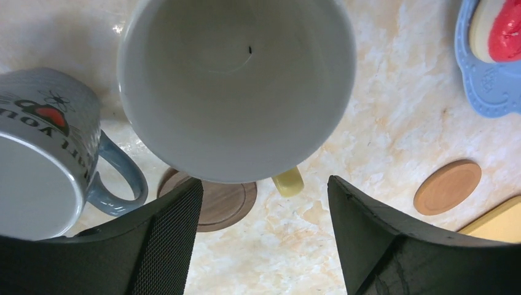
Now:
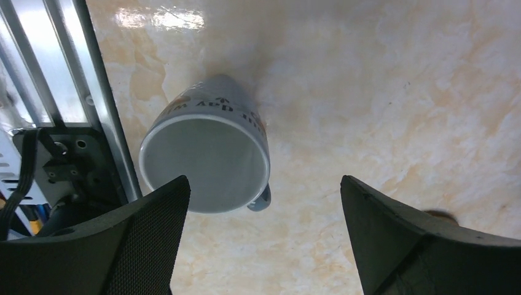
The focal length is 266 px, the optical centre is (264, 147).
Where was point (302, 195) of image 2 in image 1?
hidden
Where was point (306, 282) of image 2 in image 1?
[280, 258]
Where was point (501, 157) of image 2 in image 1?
[416, 57]
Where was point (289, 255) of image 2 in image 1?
[246, 239]
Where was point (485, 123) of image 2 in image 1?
[381, 24]
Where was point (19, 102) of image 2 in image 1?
out of view
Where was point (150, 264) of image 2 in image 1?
on the gripper
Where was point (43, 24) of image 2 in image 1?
out of view
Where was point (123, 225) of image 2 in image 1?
on the gripper
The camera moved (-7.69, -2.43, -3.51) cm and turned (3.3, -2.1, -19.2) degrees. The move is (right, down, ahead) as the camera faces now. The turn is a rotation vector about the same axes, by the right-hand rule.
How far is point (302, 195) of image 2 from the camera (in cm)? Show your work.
Same point in image 1: hidden, so can't triangulate
Depth ~ 27.4 cm
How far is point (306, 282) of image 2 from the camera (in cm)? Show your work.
Same point in image 1: (280, 258)
Lens distortion: small
With the camera's turn undone = (280, 258) rotated by (-3.3, 2.1, 19.2) degrees = (249, 277)
Shift in x = 249 - 306 = -57 px
Pixels from centre = 249 - 264 = -15 px
Depth = (focal length * move right - pixels from centre * move ahead) / shift = (266 * (-7.69) - (-15) * (-3.51)) / (-57) = (-2045.54 - 52.65) / (-57) = -2098.19 / (-57) = 36.8 cm
